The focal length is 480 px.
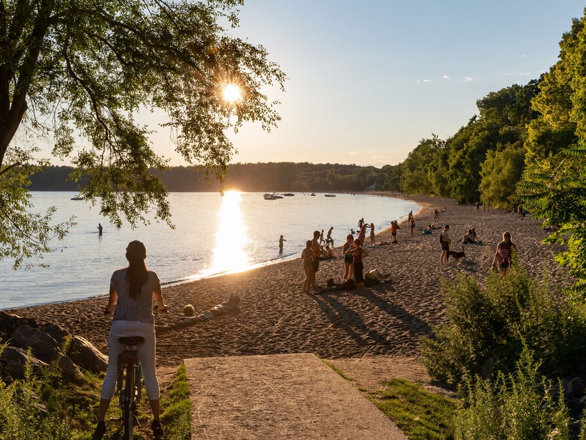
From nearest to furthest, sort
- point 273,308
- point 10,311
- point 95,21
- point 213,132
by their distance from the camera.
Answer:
point 95,21 → point 213,132 → point 273,308 → point 10,311

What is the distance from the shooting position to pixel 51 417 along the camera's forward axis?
479 cm

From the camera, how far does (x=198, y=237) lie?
61375 mm

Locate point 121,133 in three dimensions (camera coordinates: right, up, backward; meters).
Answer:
(-3.96, 1.99, -10.86)

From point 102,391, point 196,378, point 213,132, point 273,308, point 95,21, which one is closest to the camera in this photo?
point 102,391

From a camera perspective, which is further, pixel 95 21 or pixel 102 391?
pixel 95 21

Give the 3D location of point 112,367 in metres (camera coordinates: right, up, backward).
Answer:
(-1.93, -1.57, -5.01)

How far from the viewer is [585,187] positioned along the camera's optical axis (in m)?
6.26

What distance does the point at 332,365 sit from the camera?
859 cm

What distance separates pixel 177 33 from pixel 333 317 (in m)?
8.36

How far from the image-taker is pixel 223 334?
12.3 m

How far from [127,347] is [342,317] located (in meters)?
9.05

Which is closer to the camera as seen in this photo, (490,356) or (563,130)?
(490,356)

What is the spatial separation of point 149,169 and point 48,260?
32656mm

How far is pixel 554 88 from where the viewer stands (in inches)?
1330

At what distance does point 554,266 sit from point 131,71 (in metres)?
17.3

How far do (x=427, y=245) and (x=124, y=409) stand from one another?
28785 mm

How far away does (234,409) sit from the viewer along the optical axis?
239 inches

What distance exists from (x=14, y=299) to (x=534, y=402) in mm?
26594

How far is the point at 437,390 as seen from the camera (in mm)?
7636

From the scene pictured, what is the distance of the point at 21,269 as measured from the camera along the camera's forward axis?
118 ft

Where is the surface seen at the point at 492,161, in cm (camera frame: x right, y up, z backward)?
(2757, 804, -6665)

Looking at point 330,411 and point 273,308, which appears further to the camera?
point 273,308
